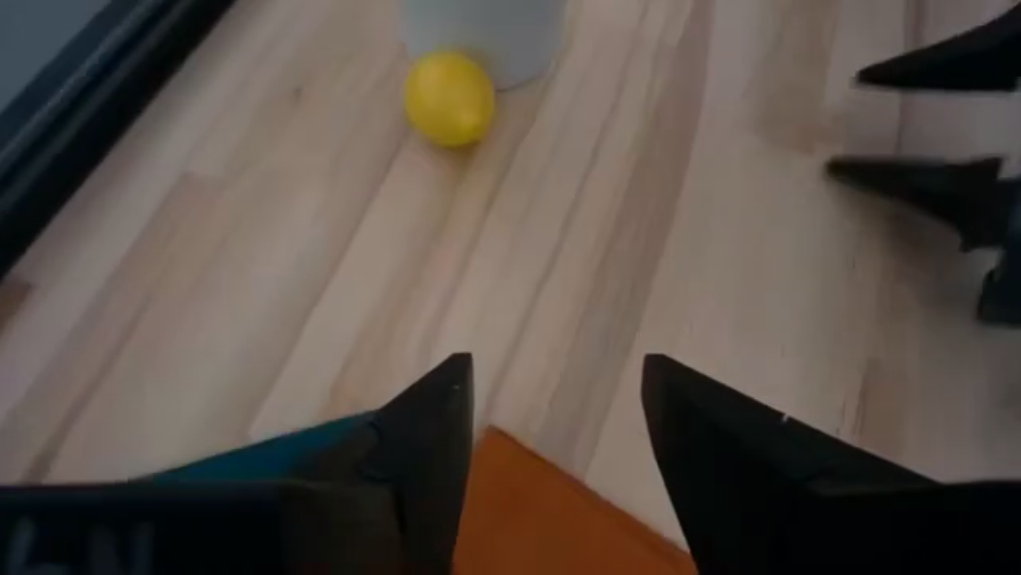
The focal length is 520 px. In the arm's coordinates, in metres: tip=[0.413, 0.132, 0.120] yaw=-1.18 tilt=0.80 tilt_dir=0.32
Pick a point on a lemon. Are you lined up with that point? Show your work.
Lemon: pixel (449, 96)
Where the gripper would land if lowered straight down: (517, 459)
Error right in the picture ~ -0.036 m
Error up in the picture ~ 0.162 m
Picture right, in the arm's axes = (cos(yaw), sin(yaw)) = (cos(-1.18), sin(-1.18)) = (0.381, -0.925)
Picture up, in the arm's axes = (-sin(yaw), cos(yaw)) = (0.925, 0.381)
Move = error right * picture right + error up * picture up = -0.036 * (0.381, -0.925) + 0.162 * (0.925, 0.381) = (0.136, 0.095) m
New position = tip + move = (0.413, 0.132) + (0.136, 0.095) = (0.549, 0.227) m
Length of the move = sqrt(0.136**2 + 0.095**2) = 0.166 m
Lined up (within 0.02 m)? 0.166 >= 0.02, so no
